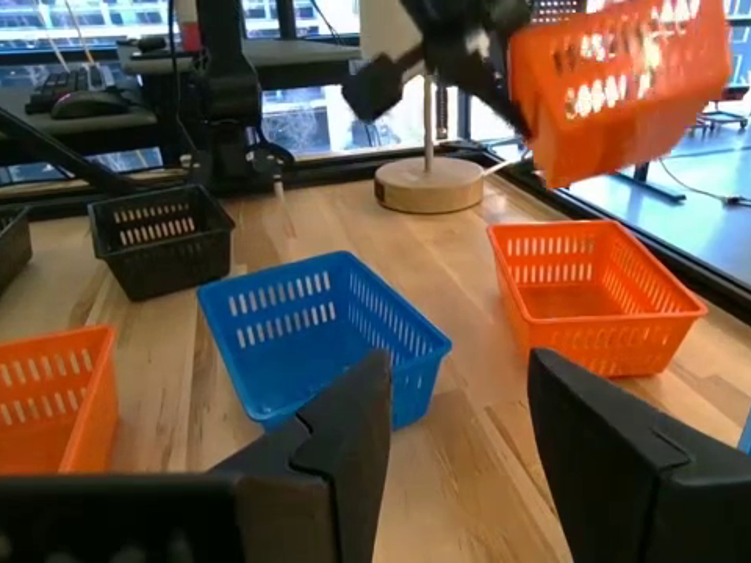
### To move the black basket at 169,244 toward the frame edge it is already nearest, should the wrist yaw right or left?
right

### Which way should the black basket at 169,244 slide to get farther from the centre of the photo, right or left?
left

